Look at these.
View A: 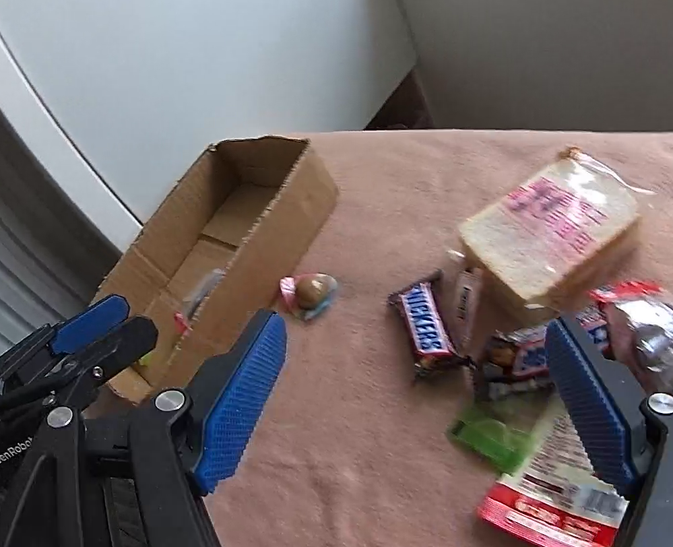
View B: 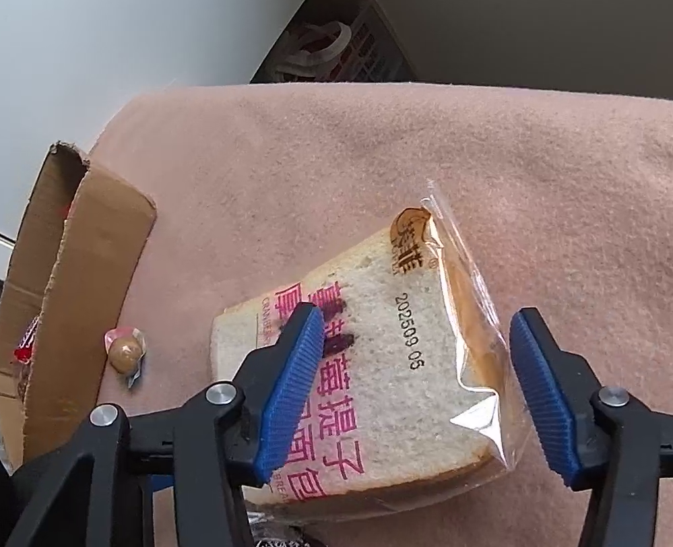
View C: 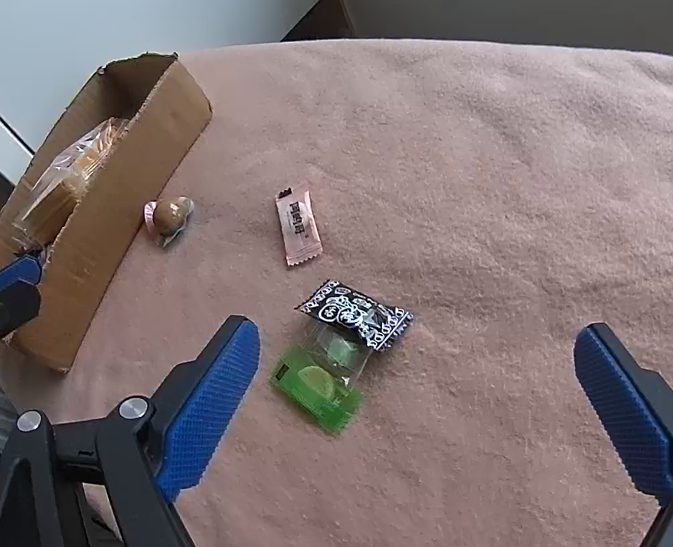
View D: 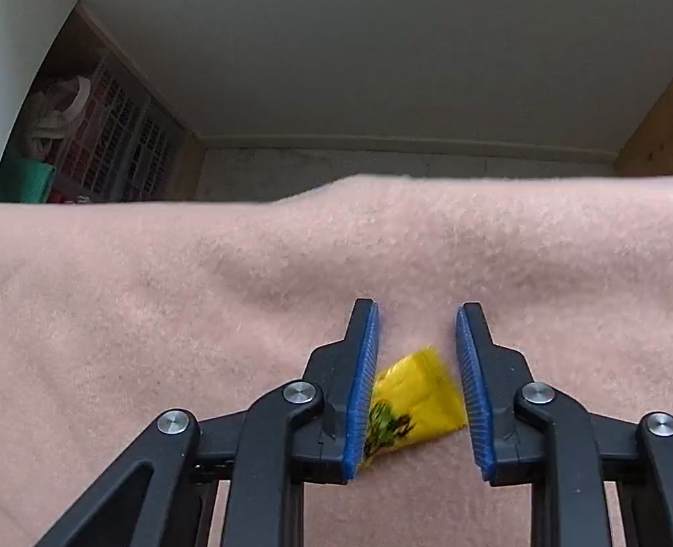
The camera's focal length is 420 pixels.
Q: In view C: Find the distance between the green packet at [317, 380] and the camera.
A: Around 196 mm.
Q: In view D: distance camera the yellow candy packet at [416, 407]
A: I'd estimate 119 mm.
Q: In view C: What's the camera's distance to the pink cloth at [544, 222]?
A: The camera is 187 mm from the pink cloth at [544, 222].
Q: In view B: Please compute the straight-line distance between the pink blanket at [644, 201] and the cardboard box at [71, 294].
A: Estimated: 305 mm.
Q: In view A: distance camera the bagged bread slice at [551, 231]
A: Depth: 217 mm.
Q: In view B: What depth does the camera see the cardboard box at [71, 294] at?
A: Approximately 231 mm.
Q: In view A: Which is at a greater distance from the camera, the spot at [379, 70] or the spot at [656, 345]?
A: It would be the spot at [379, 70].
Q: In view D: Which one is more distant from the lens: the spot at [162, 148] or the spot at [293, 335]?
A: Farther: the spot at [162, 148]
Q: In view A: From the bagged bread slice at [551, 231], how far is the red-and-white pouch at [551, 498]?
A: My estimate is 150 mm.
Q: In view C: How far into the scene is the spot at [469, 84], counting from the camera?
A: I'd estimate 240 mm.
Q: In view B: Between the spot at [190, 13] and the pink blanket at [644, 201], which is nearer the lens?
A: The pink blanket at [644, 201], I think.
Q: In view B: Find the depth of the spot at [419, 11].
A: Roughly 603 mm from the viewpoint.
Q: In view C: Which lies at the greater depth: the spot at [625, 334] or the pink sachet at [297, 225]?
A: I'd go with the pink sachet at [297, 225].
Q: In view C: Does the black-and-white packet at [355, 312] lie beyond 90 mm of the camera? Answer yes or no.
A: Yes
